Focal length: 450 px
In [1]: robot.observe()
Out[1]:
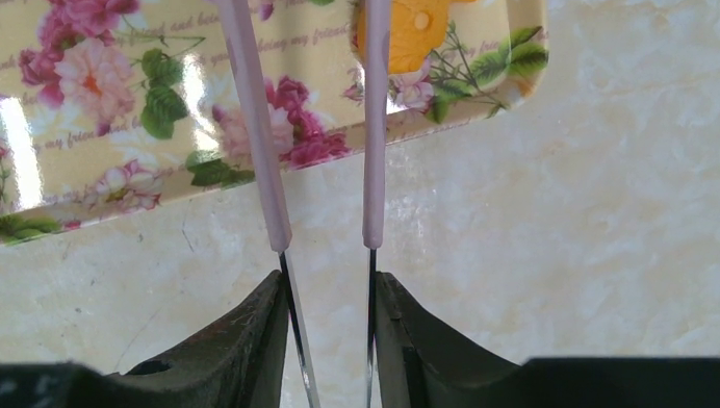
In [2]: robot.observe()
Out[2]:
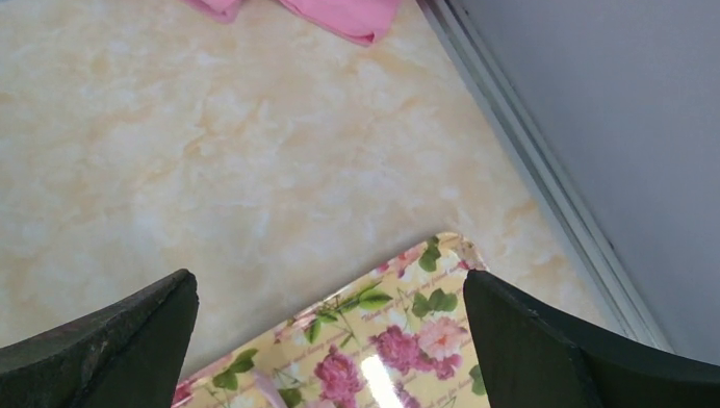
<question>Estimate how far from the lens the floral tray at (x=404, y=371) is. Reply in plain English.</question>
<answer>The depth is 12.7 inches.</answer>
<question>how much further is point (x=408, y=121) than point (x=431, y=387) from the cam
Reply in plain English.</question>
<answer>2.6 inches.</answer>
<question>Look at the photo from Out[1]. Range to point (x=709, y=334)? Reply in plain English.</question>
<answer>11.2 inches or so.</answer>
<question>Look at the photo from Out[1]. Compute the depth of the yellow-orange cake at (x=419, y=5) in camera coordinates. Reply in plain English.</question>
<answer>I'd estimate 7.1 inches.</answer>
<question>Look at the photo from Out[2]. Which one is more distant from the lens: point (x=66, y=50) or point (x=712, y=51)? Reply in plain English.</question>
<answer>Farther: point (x=66, y=50)</answer>
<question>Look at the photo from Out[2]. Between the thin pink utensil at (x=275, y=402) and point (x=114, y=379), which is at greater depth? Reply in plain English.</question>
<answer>That's the thin pink utensil at (x=275, y=402).</answer>
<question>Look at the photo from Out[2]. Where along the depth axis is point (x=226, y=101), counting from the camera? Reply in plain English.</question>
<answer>Roughly 14.3 inches.</answer>
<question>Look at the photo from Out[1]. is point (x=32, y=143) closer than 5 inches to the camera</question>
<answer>No</answer>
